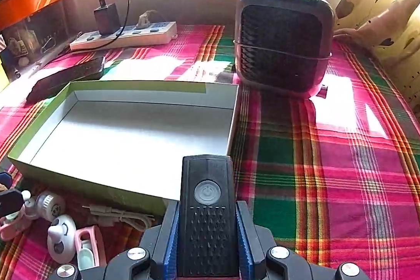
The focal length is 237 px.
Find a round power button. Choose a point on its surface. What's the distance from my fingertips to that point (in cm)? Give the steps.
Where the fingertips would meet: pixel (206, 214), depth ≈ 12.9 cm
Round power button: pixel (208, 192), depth ≈ 11.1 cm
Forward = object depth - fingertip depth = 11.1 - 12.9 = -1.8 cm
Right of the fingertips ≈ 0.1 cm
Down from the fingertips ≈ -1.6 cm
Distance = √(forward² + right² + down²) = √((-1.8)² + 0.1² + (-1.6)²) = 2.4 cm
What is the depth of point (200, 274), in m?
0.091
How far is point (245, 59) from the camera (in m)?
0.271
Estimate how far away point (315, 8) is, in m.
0.196
